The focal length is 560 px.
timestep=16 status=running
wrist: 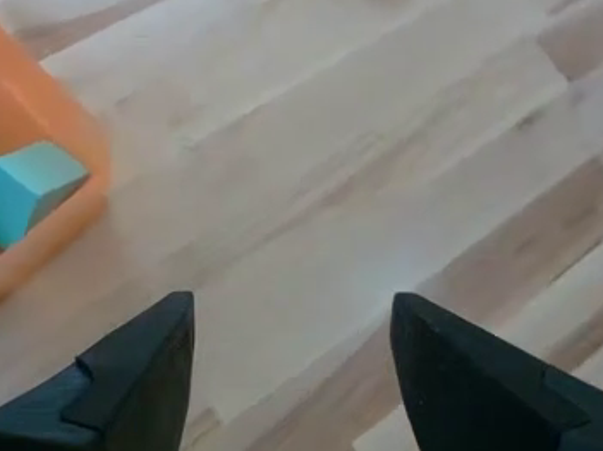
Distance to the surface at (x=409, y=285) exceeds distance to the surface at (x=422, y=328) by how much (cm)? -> 22.2 centimeters
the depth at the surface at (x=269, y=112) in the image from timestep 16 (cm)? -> 32.4 centimeters
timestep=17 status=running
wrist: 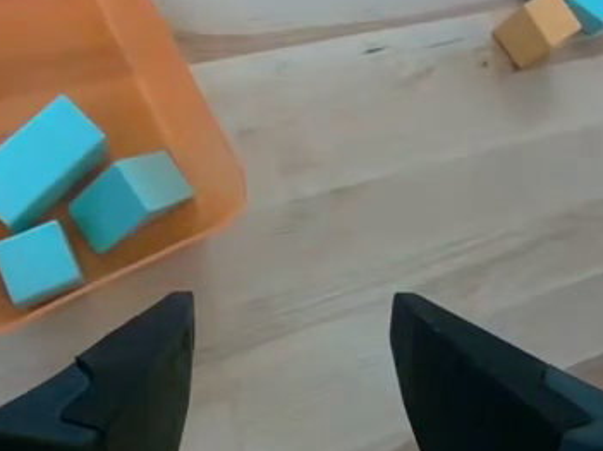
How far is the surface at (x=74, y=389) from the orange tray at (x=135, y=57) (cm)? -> 26.4 centimeters
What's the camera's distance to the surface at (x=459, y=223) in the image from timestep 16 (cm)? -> 33.2 centimeters
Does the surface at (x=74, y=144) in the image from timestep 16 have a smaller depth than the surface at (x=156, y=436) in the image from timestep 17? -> No
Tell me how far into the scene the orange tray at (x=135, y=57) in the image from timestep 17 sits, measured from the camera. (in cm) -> 29.4 centimeters
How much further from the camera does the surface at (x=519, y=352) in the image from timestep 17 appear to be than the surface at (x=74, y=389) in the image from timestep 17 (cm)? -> 2.1 centimeters
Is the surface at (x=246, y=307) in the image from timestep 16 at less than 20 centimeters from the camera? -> No
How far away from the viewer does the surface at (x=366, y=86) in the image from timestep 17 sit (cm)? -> 33.5 centimeters
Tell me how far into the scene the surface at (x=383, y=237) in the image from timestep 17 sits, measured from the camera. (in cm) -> 32.0 centimeters
